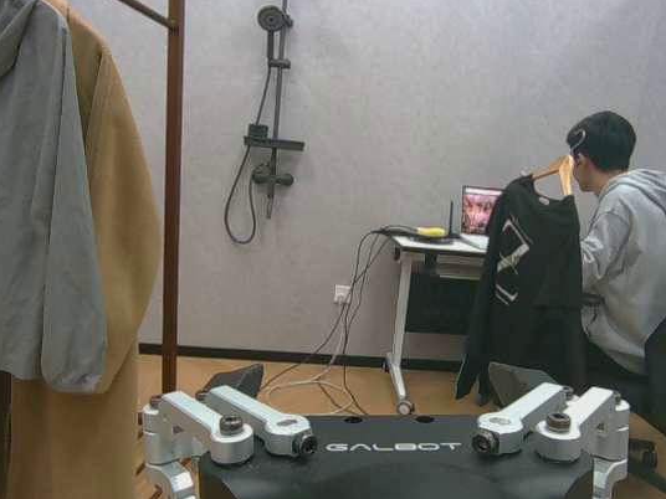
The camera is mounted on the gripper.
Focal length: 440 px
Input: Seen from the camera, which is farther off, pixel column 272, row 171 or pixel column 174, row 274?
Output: pixel column 272, row 171
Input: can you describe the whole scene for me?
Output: a robot gripper labelled galbot is in the foreground of a room with plain grey walls, with a grey garment and a tan one hanging on a wooden rack at the left. on the right, a person in a light grey hoodie sits by a small white desk with a laptop on it, and a black top with a white print hangs from a wooden hanger in front of them. a dark shower fixture is mounted on the wall, and some cables run down from the desk to an outlet and the floor.
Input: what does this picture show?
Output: it shows a robot gripper in a room with clothes hanging up, a shower fixture on the wall and a person sitting at a desk.
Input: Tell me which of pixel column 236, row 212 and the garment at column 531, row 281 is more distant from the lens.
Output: pixel column 236, row 212
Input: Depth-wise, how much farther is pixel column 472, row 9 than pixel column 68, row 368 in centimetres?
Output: 124 cm
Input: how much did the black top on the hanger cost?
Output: can't tell that from the photo
